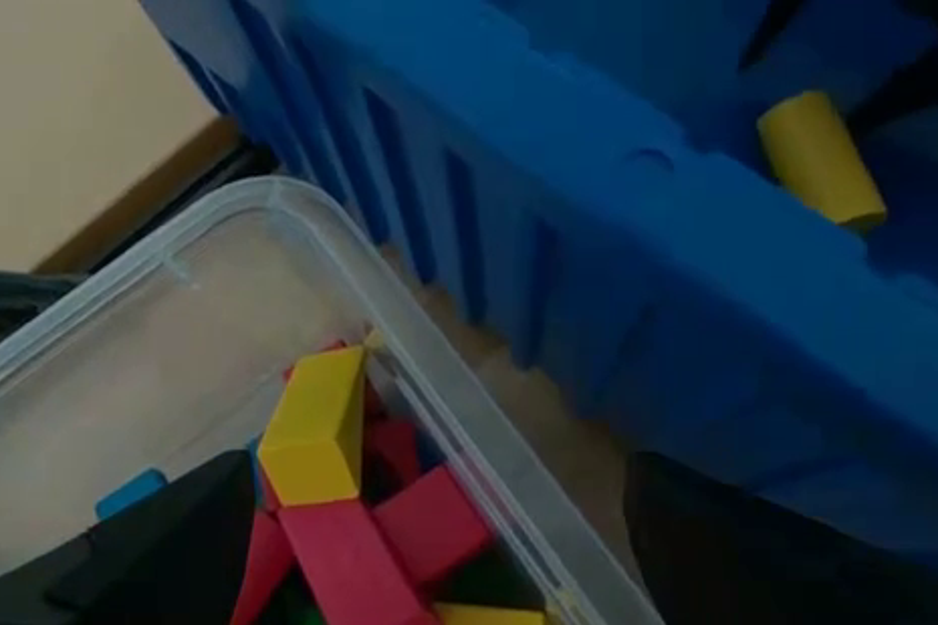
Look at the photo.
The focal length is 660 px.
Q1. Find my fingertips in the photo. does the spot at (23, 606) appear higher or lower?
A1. In the photo, the spot at (23, 606) appears lower than the fingertips.

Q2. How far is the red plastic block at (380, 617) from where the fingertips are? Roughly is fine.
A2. roughly 11 centimetres

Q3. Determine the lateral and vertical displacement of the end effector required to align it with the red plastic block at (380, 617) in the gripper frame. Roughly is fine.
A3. In the tool frame, pointing the fingers straight at the red plastic block at (380, 617) calls for a shift of 1 centimetre to the left and 9 centimetres down.

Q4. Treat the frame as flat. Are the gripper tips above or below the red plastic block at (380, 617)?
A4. In the frame, the gripper tips are above the red plastic block at (380, 617).

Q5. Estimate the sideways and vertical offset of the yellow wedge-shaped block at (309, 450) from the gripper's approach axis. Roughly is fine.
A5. The sideways and vertical offset from the gripper's axis to the yellow wedge-shaped block at (309, 450) is 4 centimetres to the left and 4 centimetres down.

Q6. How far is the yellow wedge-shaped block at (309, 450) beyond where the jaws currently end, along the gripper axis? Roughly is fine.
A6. The yellow wedge-shaped block at (309, 450) is 10 centimetres ahead.

